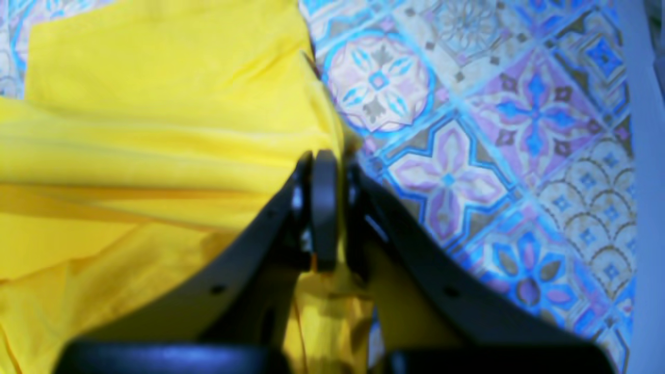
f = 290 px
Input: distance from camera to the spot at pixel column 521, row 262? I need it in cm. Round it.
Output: 19 centimetres
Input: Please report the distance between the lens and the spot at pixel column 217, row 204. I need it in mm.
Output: 167 millimetres
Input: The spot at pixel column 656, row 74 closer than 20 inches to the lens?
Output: yes
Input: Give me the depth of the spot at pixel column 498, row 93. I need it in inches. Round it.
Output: 9 inches
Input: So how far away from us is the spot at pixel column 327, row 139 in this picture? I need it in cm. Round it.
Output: 17 centimetres
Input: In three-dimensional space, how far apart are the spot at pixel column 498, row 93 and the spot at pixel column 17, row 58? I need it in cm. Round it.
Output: 35 centimetres
